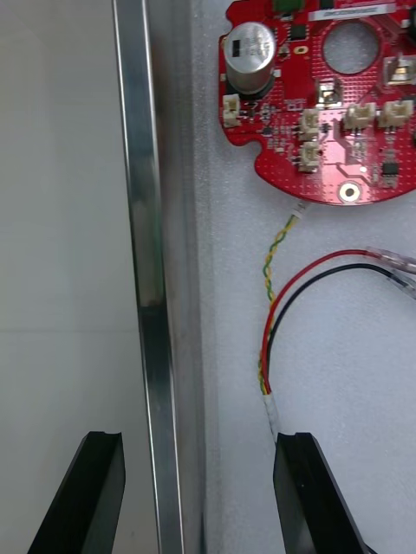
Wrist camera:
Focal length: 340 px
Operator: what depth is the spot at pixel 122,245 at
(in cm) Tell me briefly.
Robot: It's 15 centimeters away.
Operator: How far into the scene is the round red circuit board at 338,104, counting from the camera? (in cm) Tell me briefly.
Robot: It's about 11 centimeters away.
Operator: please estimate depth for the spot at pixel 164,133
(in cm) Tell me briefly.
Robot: 12 centimeters or so.
